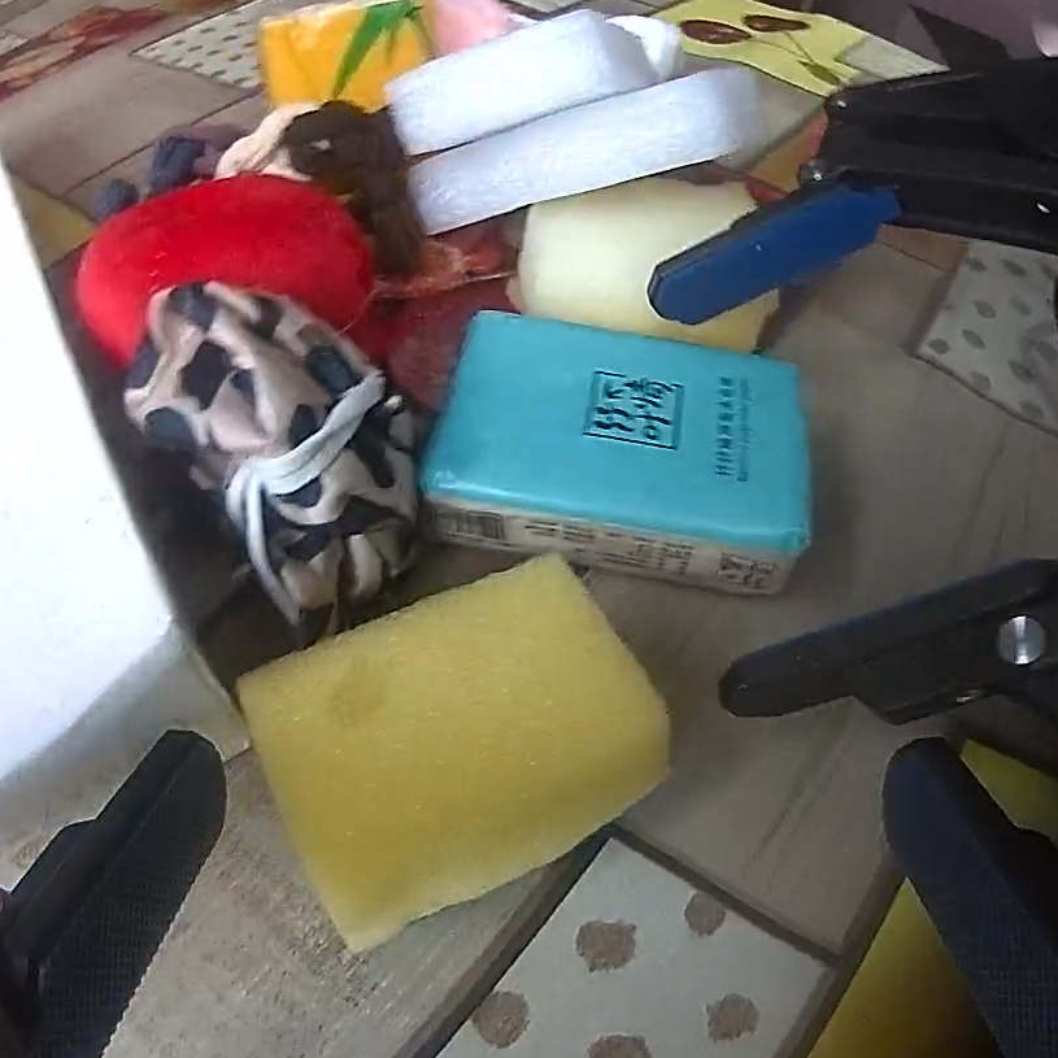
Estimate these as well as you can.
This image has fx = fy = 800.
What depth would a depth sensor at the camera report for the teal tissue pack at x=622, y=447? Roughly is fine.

163 millimeters

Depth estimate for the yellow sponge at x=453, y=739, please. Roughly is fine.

122 millimeters

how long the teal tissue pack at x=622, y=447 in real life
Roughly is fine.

79 millimeters

